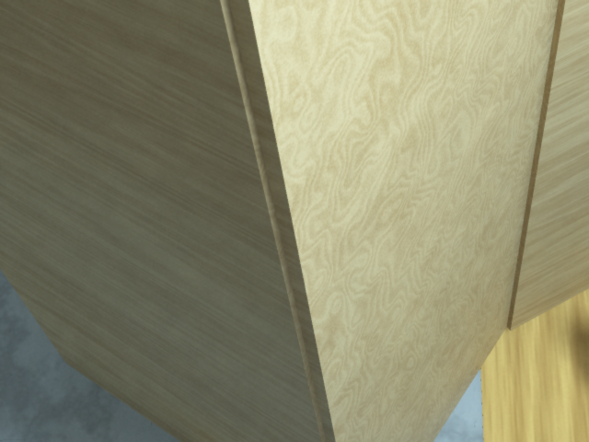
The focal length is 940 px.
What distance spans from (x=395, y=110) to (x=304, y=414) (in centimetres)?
20.8

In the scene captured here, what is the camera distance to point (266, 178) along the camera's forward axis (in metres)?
0.34

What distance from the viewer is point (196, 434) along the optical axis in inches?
29.77

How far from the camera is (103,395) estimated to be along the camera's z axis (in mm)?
856

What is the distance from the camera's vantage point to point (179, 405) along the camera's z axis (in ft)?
2.34

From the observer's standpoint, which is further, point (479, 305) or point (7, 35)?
point (479, 305)

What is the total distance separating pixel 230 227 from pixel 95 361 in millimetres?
433

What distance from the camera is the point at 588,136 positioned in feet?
2.14

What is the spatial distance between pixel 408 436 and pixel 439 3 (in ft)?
1.33

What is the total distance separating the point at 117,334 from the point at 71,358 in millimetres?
199

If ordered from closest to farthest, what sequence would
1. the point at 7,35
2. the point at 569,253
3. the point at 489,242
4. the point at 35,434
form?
the point at 7,35 → the point at 489,242 → the point at 569,253 → the point at 35,434

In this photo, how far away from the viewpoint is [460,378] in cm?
77.6

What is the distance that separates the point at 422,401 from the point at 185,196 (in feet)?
1.18

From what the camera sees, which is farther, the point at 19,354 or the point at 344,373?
the point at 19,354

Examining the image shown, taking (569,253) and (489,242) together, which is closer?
(489,242)

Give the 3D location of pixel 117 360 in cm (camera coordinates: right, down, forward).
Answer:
(-13.8, 10.8, 73.0)

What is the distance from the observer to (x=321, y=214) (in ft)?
1.25

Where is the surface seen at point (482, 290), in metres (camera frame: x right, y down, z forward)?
(0.140, 0.052, 0.698)

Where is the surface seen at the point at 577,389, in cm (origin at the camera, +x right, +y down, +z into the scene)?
(24.3, 14.5, 80.9)

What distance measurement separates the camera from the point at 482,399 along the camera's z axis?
2.668 feet

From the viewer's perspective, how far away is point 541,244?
29.24 inches

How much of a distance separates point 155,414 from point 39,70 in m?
0.47

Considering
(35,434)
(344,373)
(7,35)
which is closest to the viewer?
(7,35)
